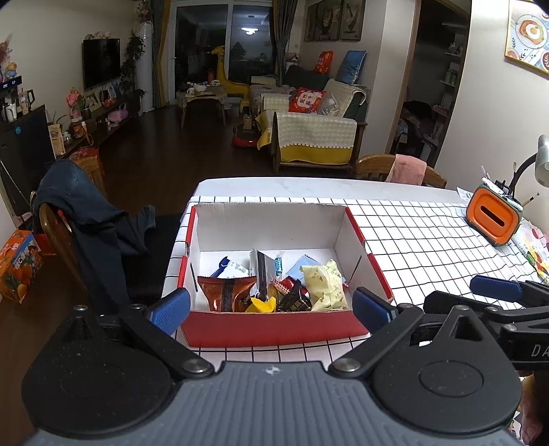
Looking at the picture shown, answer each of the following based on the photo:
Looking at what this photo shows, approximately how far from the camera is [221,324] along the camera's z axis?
0.289 m

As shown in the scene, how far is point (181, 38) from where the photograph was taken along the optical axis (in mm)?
3534

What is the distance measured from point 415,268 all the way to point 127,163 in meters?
2.660

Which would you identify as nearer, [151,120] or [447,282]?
[447,282]

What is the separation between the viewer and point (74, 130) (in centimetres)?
199.2

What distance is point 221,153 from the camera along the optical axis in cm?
254.5

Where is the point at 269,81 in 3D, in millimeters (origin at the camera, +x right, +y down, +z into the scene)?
(-31, -2710, 4168)

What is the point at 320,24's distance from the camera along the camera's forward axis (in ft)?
9.125

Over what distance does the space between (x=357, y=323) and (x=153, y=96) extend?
16.178 feet

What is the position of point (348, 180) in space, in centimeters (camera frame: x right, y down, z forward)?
(24.3, -15.3, 77.2)

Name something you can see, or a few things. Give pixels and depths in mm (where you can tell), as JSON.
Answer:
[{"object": "orange holder", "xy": [492, 220]}, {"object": "silver wrapper", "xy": [259, 271]}, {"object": "wooden chair", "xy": [60, 230]}, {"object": "pale yellow packet", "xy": [324, 285], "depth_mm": 334}, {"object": "brown packet", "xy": [225, 292], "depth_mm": 355}, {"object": "red cardboard box", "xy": [275, 329], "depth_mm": 308}]

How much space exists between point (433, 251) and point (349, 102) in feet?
6.168

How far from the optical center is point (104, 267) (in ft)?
2.259

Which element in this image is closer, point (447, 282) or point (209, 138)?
point (447, 282)

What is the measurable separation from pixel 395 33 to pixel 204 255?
237.8cm

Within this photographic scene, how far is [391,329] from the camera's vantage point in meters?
0.076

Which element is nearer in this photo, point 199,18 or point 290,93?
point 290,93

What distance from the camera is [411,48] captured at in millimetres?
1625
